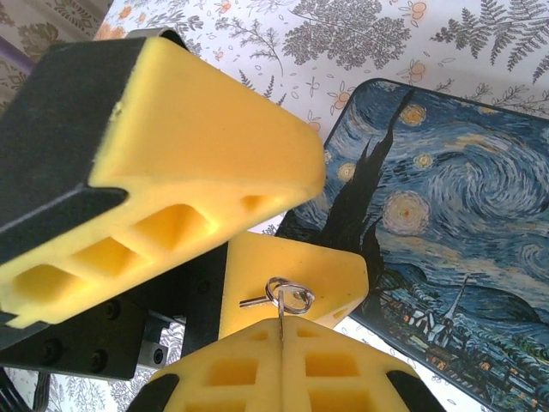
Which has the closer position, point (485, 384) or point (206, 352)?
point (206, 352)

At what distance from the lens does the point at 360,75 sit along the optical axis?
28.9 centimetres

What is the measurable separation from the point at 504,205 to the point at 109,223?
6.59 inches

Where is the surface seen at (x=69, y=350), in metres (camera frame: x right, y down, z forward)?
(-0.055, 0.039, 0.088)

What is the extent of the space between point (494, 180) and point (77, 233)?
17.3cm

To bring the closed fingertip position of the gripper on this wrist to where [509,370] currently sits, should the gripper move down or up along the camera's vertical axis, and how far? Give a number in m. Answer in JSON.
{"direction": "down", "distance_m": 0.033}

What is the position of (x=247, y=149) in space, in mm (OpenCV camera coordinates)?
(-5, -9, 55)

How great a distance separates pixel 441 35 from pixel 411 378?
0.287m

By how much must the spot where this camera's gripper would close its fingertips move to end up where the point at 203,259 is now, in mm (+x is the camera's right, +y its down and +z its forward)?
(-33, -12, 51)

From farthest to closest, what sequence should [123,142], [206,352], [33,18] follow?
[33,18] > [206,352] > [123,142]

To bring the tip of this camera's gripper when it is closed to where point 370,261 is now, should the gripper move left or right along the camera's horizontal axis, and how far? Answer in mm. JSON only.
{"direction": "right", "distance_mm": 47}

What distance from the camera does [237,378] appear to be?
7.3 cm

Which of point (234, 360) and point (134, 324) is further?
point (134, 324)

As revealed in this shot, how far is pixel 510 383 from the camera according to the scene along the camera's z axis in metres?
0.137

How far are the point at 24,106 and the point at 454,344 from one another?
17.4 cm

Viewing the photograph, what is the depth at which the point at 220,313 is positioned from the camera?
0.423 ft

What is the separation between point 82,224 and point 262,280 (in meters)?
0.088

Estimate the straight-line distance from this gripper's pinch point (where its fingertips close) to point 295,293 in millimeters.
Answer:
28

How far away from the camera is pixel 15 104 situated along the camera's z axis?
6.3cm

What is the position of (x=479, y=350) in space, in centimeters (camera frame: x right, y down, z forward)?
(8.8, 6.3, 14.5)

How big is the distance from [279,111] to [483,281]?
0.137m

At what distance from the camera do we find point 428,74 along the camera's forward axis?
263 millimetres

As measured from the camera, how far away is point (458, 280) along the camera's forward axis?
0.155 m

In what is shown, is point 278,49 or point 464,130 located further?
point 278,49

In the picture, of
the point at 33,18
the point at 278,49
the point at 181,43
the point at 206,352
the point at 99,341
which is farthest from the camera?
the point at 33,18

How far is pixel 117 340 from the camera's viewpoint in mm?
105

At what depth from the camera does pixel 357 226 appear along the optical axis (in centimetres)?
18.2
